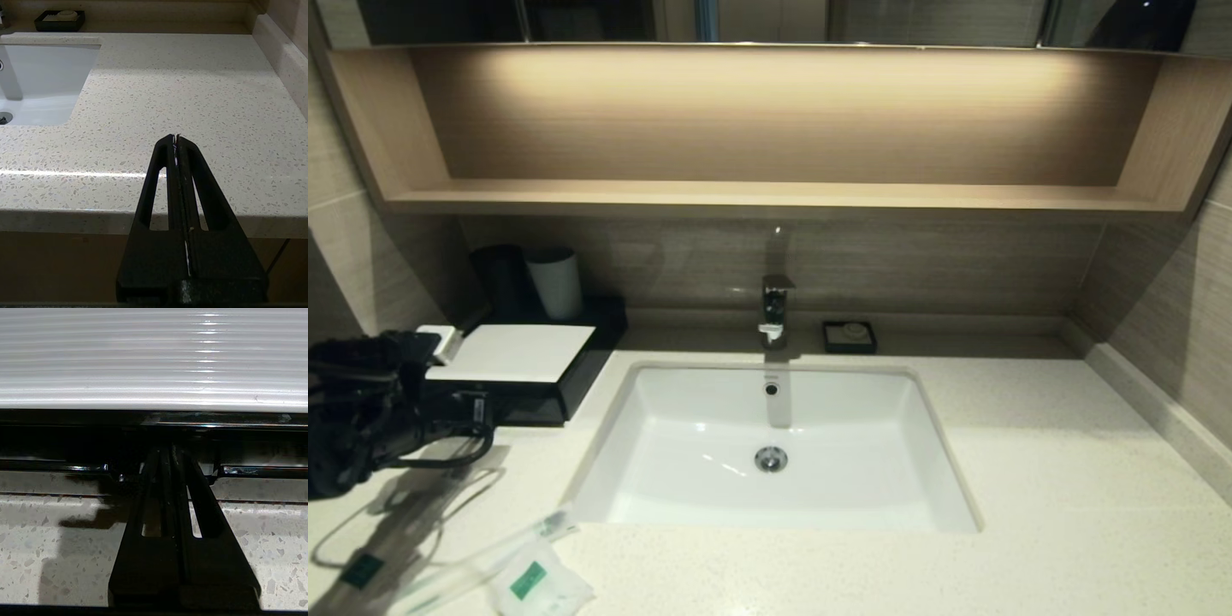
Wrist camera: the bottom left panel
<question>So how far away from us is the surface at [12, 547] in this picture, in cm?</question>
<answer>The depth is 15.2 cm.</answer>
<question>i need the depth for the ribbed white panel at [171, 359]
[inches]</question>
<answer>About 4.4 in from the camera.</answer>
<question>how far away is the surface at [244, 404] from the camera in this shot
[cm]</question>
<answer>The camera is 10.5 cm from the surface at [244, 404].</answer>
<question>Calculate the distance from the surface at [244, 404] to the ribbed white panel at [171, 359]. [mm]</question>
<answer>Estimated: 34 mm.</answer>
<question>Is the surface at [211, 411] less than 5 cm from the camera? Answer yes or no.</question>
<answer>No</answer>
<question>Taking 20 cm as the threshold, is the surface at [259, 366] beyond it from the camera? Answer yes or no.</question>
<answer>No</answer>
